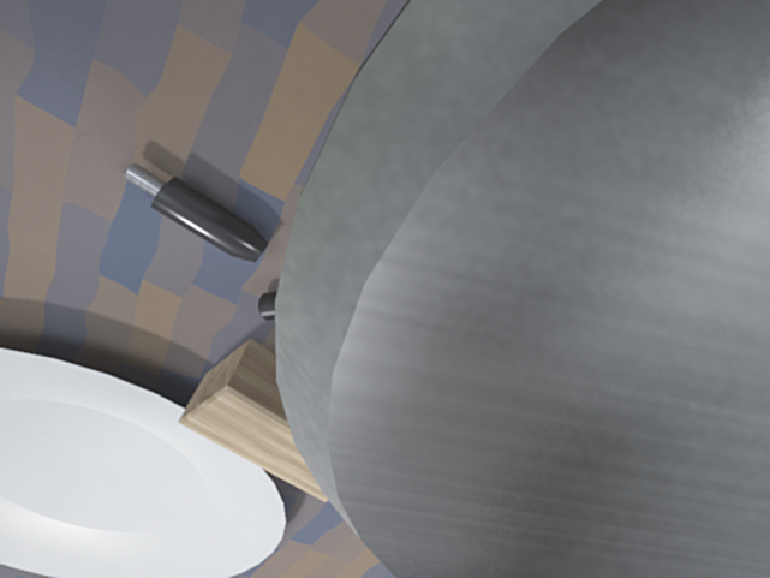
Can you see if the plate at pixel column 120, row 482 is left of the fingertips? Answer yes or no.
yes
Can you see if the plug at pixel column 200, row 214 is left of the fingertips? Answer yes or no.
yes
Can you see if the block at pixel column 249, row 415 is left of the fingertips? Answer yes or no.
yes
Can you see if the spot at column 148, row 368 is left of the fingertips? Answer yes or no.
yes
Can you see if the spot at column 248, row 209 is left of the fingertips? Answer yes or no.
yes
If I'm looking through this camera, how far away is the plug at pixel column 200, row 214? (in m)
0.129 m from the camera.
